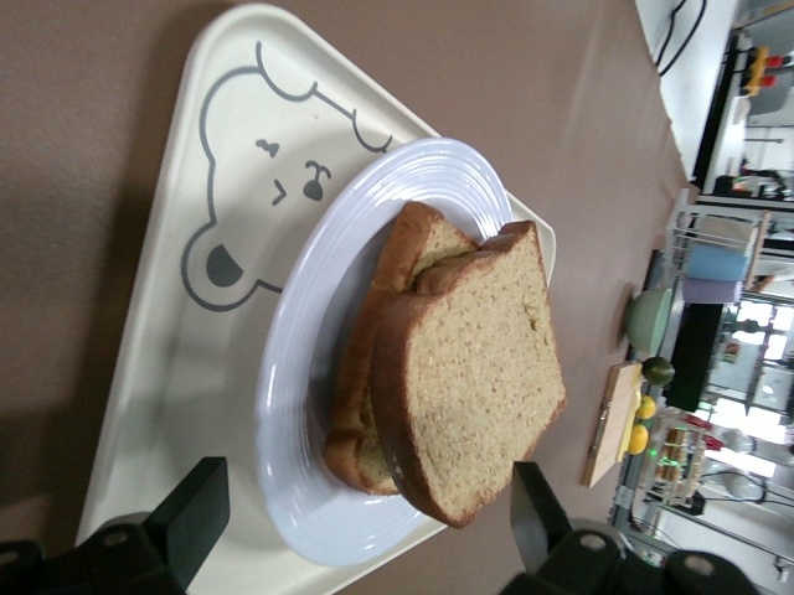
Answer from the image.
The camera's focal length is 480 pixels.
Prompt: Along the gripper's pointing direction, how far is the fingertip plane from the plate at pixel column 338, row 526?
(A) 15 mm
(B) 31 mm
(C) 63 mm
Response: C

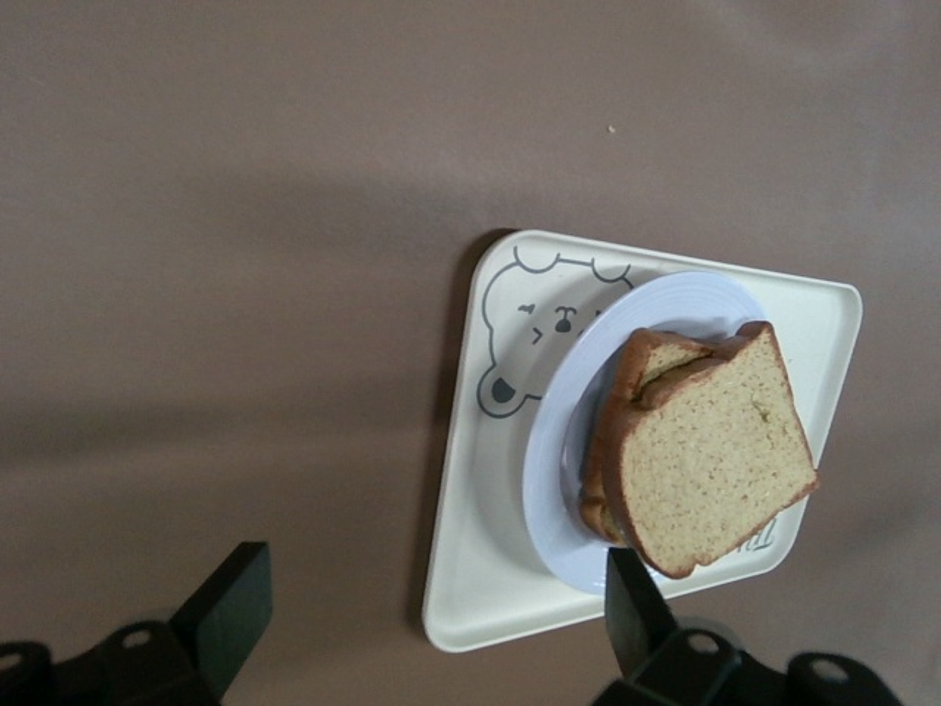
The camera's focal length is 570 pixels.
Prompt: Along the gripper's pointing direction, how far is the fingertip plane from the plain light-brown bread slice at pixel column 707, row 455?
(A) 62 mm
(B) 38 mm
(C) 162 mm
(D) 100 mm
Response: C

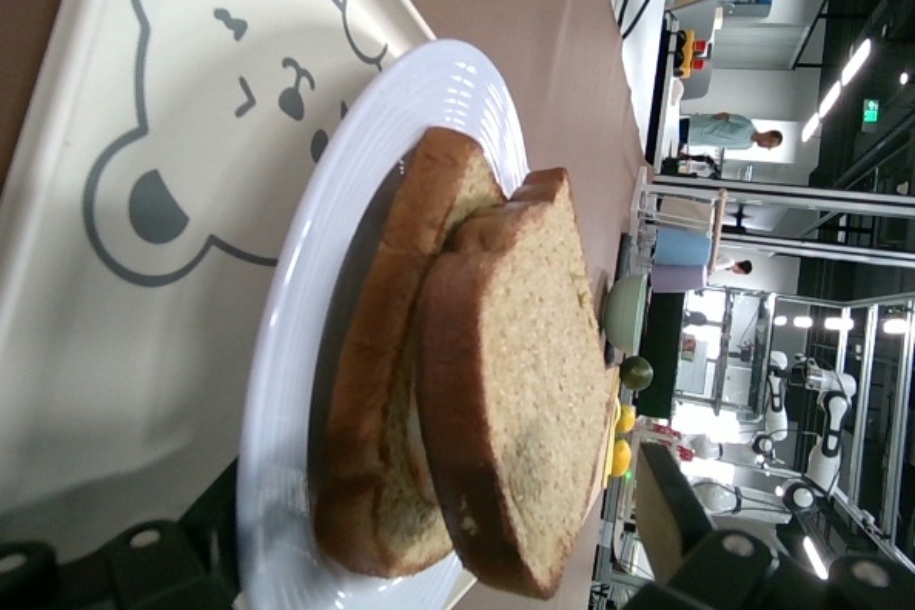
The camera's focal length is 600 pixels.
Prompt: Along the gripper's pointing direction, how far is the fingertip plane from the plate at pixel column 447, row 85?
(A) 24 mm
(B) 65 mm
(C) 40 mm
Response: C

